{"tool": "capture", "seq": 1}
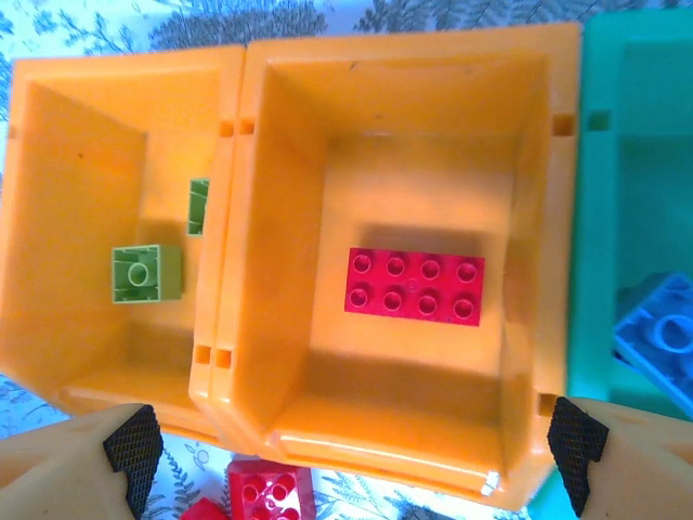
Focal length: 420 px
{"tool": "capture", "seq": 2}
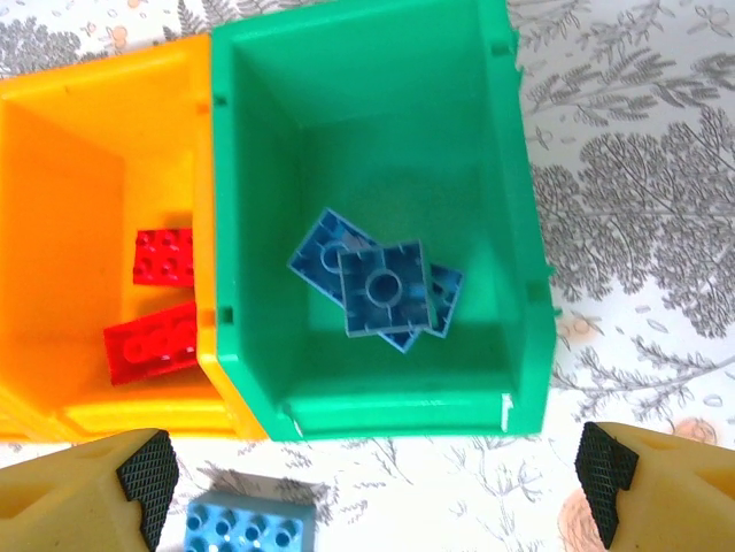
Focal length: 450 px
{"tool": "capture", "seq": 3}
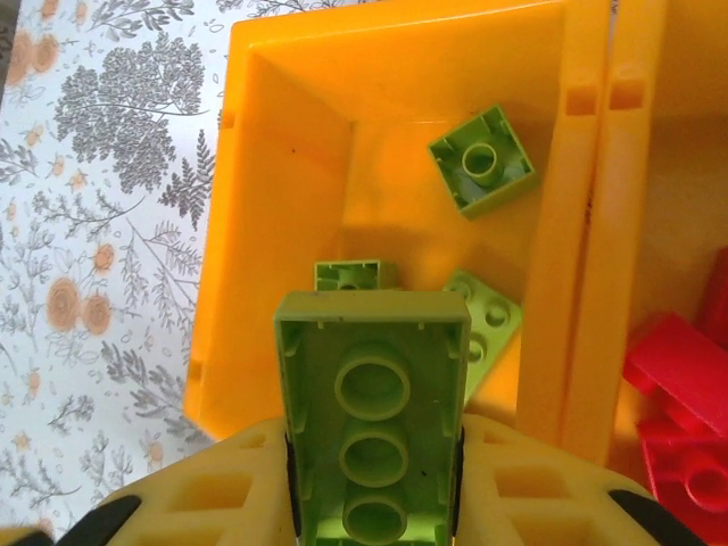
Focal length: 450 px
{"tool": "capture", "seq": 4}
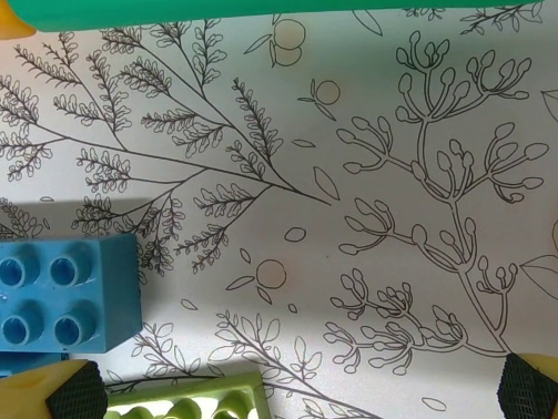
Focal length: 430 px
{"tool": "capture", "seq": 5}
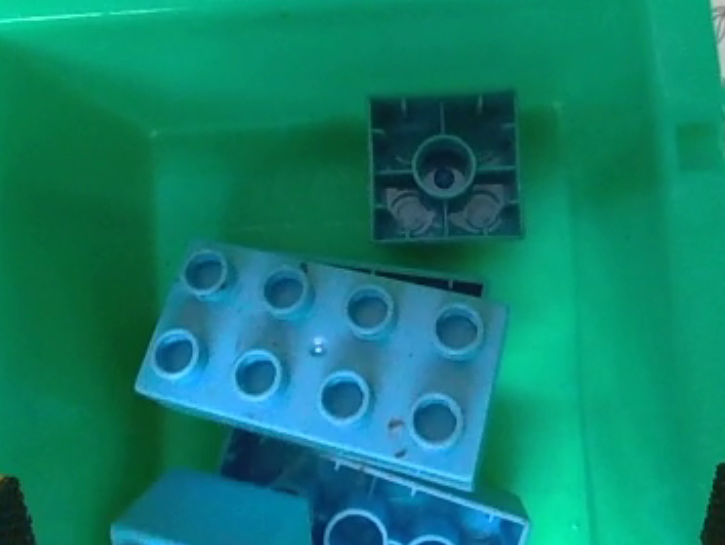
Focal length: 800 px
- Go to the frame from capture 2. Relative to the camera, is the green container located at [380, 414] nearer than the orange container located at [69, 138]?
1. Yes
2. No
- 1. Yes
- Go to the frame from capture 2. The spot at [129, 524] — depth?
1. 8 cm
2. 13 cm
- 1. 8 cm
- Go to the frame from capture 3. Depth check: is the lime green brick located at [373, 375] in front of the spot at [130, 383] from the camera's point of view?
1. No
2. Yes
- 2. Yes
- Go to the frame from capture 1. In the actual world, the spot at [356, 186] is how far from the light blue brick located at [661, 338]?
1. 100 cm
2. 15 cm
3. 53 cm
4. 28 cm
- 2. 15 cm
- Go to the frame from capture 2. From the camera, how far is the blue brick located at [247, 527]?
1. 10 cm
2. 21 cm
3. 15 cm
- 2. 21 cm
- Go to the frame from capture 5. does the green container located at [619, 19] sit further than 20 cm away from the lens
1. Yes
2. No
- 2. No
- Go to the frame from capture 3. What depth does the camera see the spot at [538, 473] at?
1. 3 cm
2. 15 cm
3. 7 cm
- 3. 7 cm
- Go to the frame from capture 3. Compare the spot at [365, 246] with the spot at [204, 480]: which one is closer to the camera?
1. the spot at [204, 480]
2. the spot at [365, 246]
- 1. the spot at [204, 480]
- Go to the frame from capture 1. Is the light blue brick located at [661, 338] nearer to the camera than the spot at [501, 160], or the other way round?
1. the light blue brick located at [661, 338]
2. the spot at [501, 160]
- 1. the light blue brick located at [661, 338]
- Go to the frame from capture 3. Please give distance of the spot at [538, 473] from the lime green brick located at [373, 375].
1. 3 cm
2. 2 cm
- 1. 3 cm
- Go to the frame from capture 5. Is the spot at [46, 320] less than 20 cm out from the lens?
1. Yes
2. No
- 1. Yes
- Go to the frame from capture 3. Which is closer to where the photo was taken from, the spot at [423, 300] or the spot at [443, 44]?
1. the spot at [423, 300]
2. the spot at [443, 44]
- 1. the spot at [423, 300]
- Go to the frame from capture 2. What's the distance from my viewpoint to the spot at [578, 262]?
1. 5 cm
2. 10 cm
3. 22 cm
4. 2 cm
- 3. 22 cm
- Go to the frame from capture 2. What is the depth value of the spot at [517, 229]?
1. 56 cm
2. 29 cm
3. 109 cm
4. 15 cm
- 4. 15 cm
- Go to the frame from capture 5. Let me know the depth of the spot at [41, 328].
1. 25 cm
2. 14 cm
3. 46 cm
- 2. 14 cm
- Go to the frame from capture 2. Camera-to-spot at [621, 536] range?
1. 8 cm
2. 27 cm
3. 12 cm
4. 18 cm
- 1. 8 cm
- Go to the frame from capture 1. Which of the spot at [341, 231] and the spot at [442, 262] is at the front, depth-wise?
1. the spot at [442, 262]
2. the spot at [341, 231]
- 1. the spot at [442, 262]
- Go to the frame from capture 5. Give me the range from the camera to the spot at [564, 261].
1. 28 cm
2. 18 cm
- 2. 18 cm
